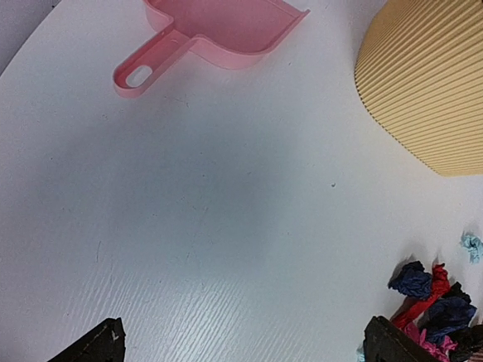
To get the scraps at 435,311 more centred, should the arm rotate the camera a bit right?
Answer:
yes
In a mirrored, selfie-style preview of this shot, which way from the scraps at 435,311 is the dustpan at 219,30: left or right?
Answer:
right
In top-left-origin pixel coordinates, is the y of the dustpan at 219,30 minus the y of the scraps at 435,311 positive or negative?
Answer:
negative
